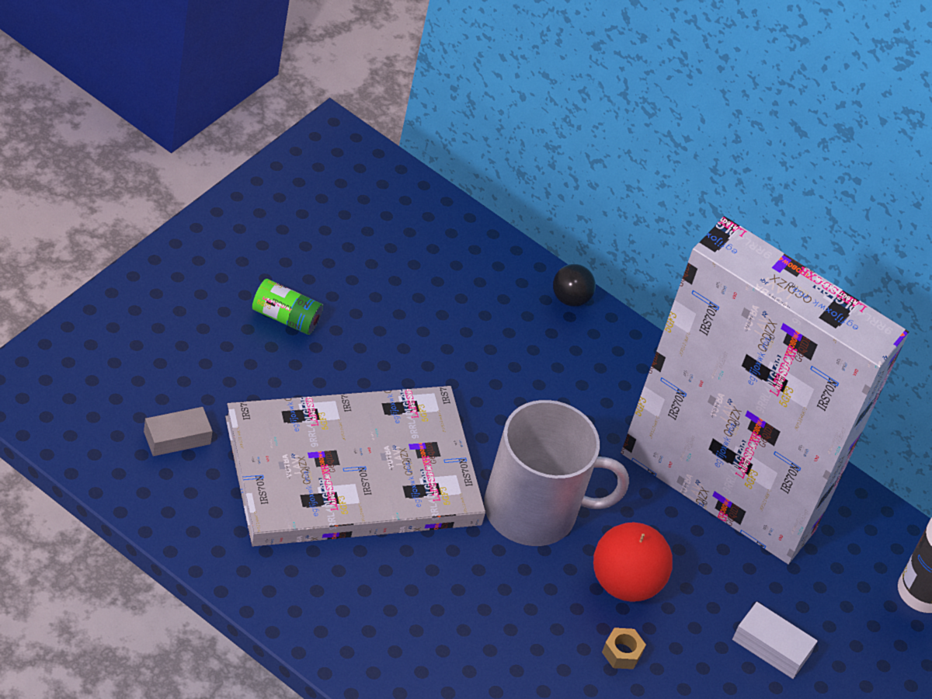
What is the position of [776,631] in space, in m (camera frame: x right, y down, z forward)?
(0.282, 0.256, 2.328)

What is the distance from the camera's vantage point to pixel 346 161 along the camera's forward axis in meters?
2.640

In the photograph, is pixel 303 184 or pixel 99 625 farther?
pixel 99 625

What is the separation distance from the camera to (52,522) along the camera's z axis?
341.8 centimetres

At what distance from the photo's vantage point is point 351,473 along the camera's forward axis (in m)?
2.364

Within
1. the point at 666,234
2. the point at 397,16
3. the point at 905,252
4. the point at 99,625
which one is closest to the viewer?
the point at 905,252

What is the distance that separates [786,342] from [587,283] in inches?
13.88

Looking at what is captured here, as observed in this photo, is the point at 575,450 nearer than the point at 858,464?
Yes

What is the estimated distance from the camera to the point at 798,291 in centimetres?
221.6

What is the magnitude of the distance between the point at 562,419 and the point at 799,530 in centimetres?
24.3

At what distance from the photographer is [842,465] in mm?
2333

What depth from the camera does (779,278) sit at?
2.222m

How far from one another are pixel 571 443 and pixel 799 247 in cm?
40.9

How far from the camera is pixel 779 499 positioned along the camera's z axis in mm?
2358

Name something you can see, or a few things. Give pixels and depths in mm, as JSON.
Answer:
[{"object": "ball", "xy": [574, 285], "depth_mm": 2533}, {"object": "box", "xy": [760, 388], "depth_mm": 2283}]

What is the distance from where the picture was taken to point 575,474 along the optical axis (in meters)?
2.296

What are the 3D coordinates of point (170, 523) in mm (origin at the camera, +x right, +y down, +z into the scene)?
(-268, 158, 2321)

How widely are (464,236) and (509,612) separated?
1.485ft
